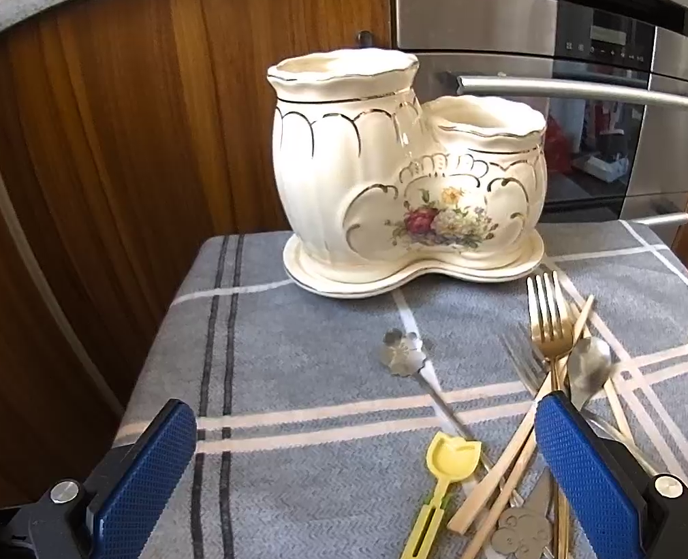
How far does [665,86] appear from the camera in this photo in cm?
44.5

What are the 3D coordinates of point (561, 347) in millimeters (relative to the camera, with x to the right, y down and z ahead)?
(129, 41, 224)

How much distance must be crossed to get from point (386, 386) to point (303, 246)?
106 millimetres

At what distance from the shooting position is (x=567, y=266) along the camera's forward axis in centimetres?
29.7

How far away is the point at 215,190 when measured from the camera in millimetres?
442

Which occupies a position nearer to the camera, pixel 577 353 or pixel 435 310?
pixel 577 353

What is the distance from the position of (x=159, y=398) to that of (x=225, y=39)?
32.5 cm

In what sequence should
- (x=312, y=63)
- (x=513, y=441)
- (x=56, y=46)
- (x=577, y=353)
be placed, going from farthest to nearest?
(x=56, y=46)
(x=312, y=63)
(x=577, y=353)
(x=513, y=441)

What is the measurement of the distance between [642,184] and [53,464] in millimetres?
949

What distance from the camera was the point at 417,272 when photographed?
0.884ft

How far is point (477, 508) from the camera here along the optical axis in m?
0.158

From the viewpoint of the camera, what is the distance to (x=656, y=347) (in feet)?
0.729

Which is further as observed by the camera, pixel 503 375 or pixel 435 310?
pixel 435 310

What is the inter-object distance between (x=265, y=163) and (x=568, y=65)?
38.8cm

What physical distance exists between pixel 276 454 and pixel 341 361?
0.231 ft

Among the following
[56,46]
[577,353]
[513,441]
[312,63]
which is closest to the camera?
[513,441]

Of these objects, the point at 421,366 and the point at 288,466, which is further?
the point at 421,366

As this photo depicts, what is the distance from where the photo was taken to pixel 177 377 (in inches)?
9.45

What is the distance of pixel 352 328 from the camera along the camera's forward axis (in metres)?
0.266

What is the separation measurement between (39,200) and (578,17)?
0.679 meters

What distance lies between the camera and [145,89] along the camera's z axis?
357 mm

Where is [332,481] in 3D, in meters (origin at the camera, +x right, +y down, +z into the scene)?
(-0.006, 0.096, 0.183)

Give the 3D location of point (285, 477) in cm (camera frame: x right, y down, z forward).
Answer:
(-2.9, 9.5, 18.5)
